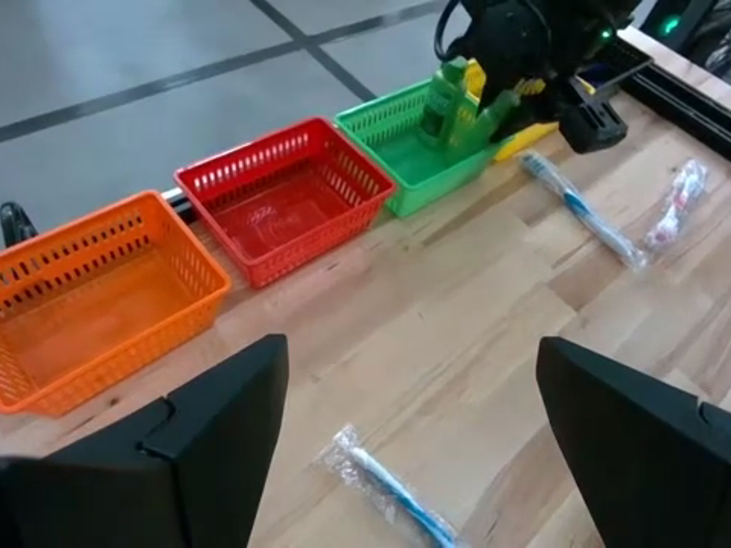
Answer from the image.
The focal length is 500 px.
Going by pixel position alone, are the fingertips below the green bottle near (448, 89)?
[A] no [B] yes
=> [B]
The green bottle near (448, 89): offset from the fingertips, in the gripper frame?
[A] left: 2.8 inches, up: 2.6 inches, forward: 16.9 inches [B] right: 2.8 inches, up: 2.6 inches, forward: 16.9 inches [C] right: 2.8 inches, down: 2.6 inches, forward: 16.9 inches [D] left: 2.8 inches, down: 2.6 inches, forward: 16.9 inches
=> [B]
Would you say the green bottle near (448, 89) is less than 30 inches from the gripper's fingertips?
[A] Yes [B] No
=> [A]
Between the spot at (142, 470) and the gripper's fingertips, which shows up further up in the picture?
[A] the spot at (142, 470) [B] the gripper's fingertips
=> [B]
